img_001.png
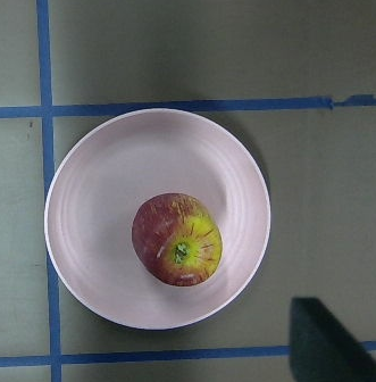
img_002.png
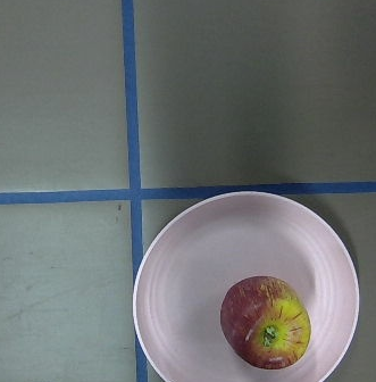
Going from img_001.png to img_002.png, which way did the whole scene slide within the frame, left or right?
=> right
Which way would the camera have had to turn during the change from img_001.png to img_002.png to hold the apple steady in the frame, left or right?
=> right
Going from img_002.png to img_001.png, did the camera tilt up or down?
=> down
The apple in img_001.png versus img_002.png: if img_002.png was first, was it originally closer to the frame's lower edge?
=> yes
